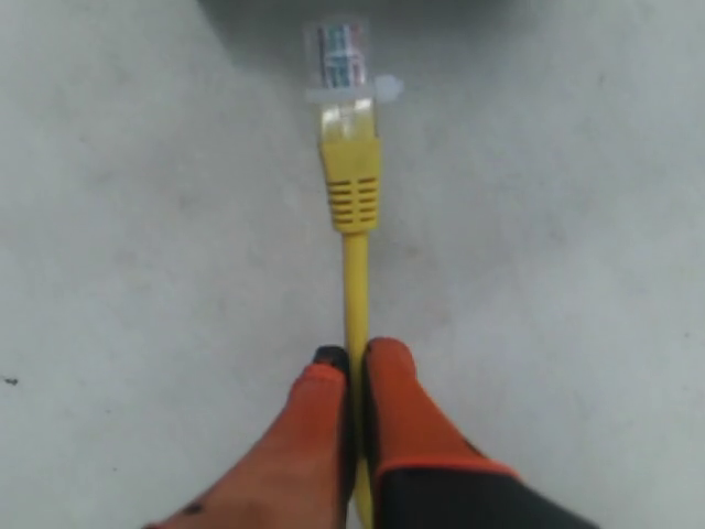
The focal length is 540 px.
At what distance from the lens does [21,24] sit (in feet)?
0.419

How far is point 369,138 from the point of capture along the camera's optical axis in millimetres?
103

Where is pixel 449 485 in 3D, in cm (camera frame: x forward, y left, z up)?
(6.7, -1.2, -3.0)

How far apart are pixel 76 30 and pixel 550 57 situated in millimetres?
120

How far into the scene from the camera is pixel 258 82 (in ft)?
0.451

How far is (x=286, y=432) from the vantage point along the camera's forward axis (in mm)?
81

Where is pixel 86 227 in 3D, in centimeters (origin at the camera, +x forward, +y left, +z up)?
(13.9, 6.7, 0.4)

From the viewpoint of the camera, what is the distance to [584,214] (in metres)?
0.158

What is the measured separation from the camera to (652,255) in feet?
0.540

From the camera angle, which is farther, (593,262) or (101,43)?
(593,262)

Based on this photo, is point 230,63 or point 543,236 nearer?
point 230,63

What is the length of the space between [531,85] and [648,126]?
0.038 m

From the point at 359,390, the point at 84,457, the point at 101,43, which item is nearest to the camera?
the point at 359,390

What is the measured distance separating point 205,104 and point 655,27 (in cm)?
12.3

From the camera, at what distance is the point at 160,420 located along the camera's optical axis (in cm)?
15.3

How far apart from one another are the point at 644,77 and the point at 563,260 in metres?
0.055

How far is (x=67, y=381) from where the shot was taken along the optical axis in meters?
0.147
